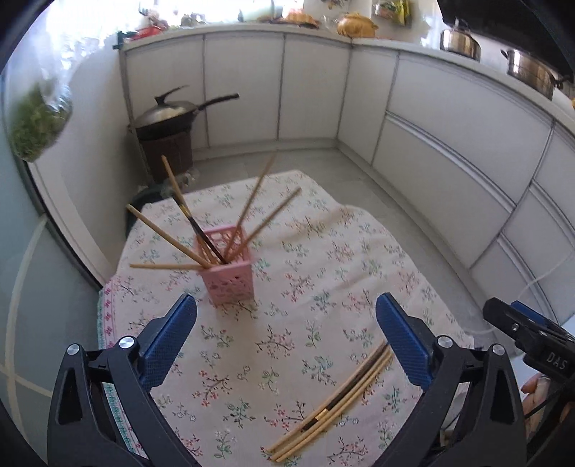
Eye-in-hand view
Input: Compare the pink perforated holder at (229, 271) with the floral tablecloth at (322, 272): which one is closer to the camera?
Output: pink perforated holder
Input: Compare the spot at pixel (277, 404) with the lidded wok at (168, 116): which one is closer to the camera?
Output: spot at pixel (277, 404)
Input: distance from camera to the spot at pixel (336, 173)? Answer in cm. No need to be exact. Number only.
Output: 119
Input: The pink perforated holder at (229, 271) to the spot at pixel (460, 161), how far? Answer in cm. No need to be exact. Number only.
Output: 83
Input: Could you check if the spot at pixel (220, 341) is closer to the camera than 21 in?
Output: yes
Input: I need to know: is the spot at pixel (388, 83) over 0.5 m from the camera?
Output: yes
